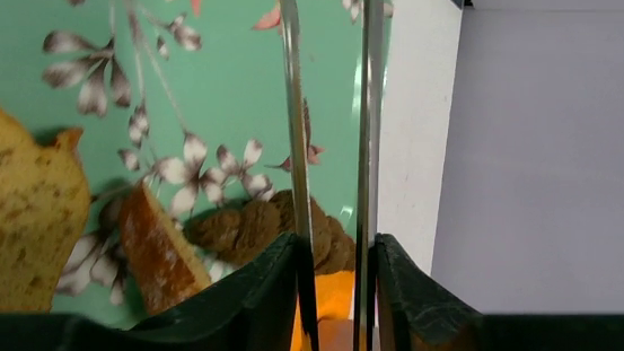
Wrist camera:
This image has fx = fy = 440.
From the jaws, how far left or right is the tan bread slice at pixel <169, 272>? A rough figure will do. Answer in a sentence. To line the gripper up with the tan bread slice at pixel <169, 272>, it needs to move 3 inches left.
